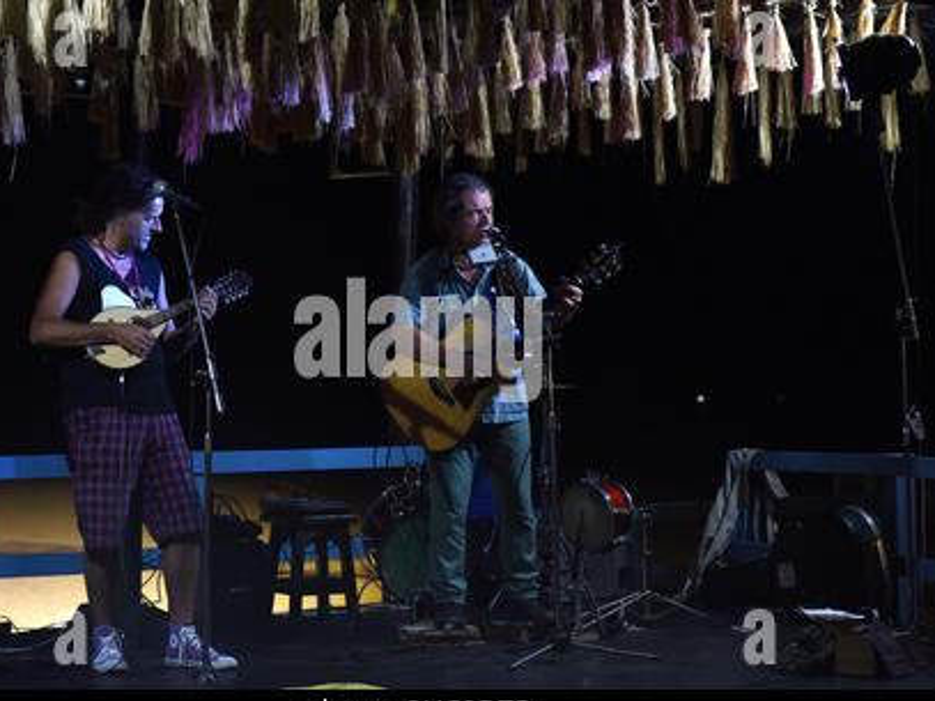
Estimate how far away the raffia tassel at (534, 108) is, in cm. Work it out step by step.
Endpoints: (531, 84), (533, 132)
Real size ≈ 23.2 cm
Apparent size = sqrt((533 - 531)^2 + (132 - 84)^2) = 48 px
Focal length ≈ 1670 px
Depth = focal length * real size / apparent size = 1670 * 23.2 / 48 = 807.2 cm
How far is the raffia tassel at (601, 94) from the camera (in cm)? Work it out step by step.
Endpoints: (605, 73), (606, 121)
Real size ≈ 23.5 cm
Apparent size = sqrt((606 - 605)^2 + (121 - 73)^2) = 48 px
Depth = focal length * real size / apparent size = 1670 * 23.5 / 48 = 817.6 cm
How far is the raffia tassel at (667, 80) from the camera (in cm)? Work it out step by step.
Endpoints: (663, 47), (668, 122)
Real size ≈ 35.4 cm
Apparent size = sqrt((668 - 663)^2 + (122 - 47)^2) = 75 px
Depth = focal length * real size / apparent size = 1670 * 35.4 / 75 = 788.2 cm
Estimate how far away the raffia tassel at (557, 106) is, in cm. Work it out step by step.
Endpoints: (559, 75), (557, 148)
Real size ≈ 35.7 cm
Apparent size = sqrt((559 - 557)^2 + (148 - 75)^2) = 73 px
Depth = focal length * real size / apparent size = 1670 * 35.7 / 73 = 816.7 cm
